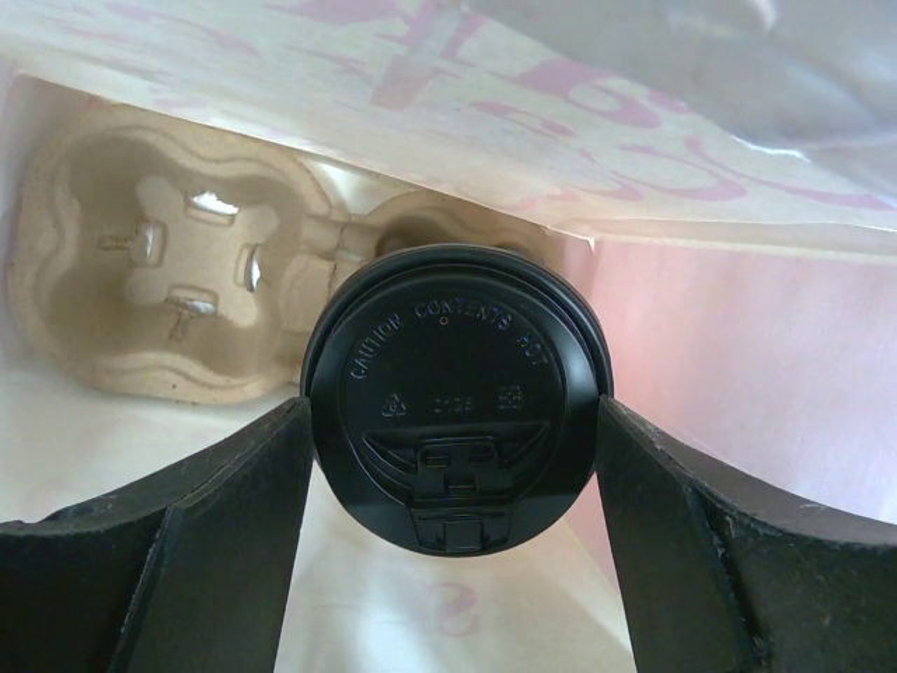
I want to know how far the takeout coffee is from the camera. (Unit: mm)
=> Seen from the camera, the takeout coffee lies at a depth of 145 millimeters.
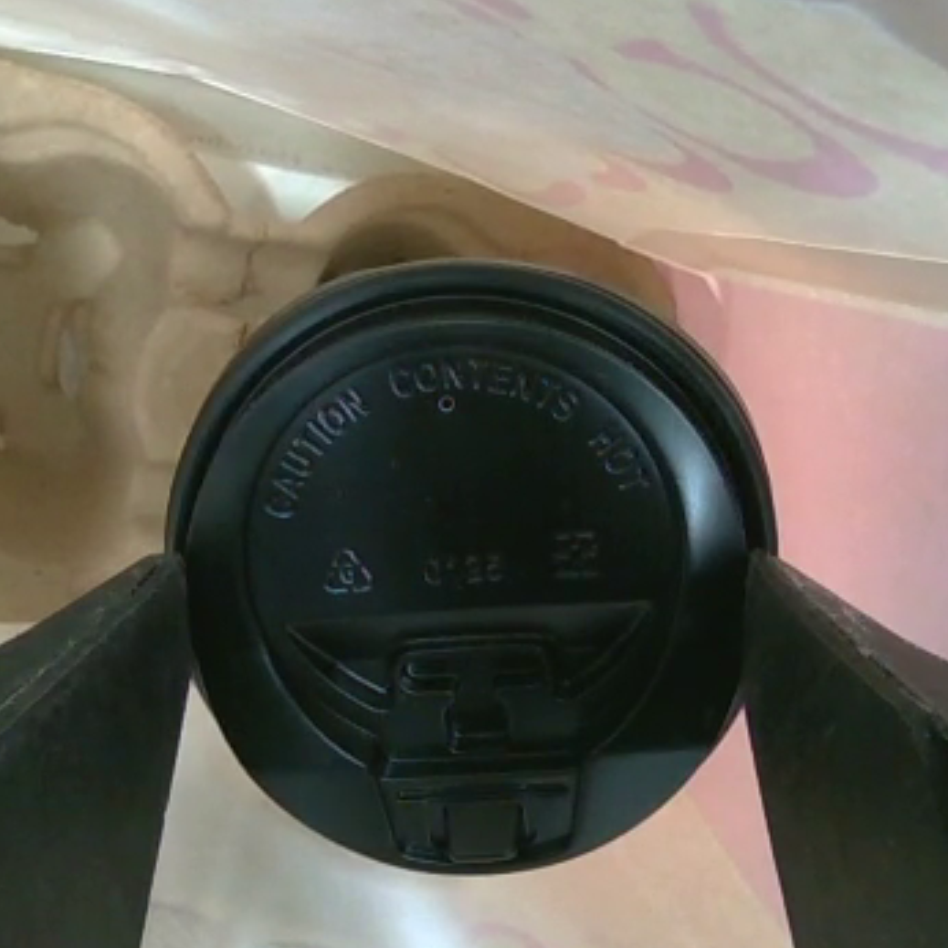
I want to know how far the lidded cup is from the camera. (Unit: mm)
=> Seen from the camera, the lidded cup lies at a depth of 145 millimeters.
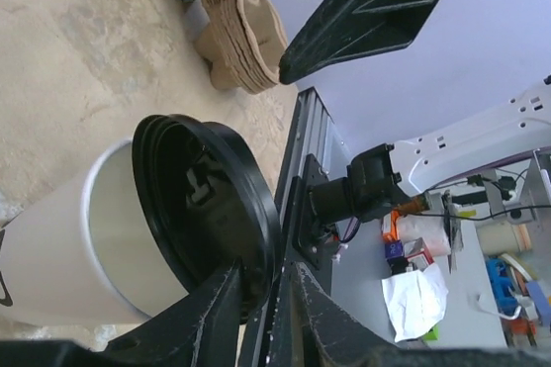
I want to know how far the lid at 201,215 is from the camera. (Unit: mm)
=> Seen from the camera, the lid at 201,215 lies at a depth of 171 millimeters.
